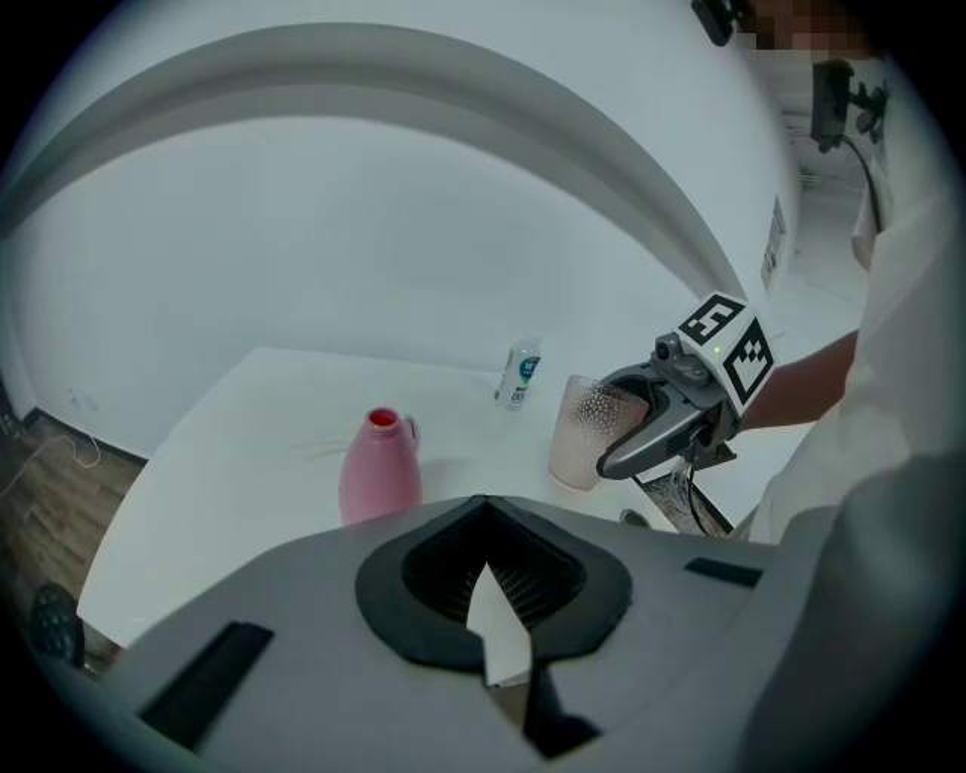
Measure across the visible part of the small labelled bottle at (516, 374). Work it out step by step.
True size ≈ 15.7 cm
Endpoints: (504, 406), (531, 339)
Apparent size = √((531 - 504)² + (406 - 339)²) = 72 px
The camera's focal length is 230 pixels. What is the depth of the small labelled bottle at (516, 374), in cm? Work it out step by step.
Depth = focal length × true size / apparent size = 230 × 15.7 / 72 = 50.2 cm
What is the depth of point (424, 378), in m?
0.530
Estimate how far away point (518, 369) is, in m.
0.467
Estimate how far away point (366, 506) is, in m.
0.166
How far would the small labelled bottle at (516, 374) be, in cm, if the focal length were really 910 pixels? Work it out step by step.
Depth = focal length × true size / apparent size = 910 × 15.7 / 72 = 198.4 cm
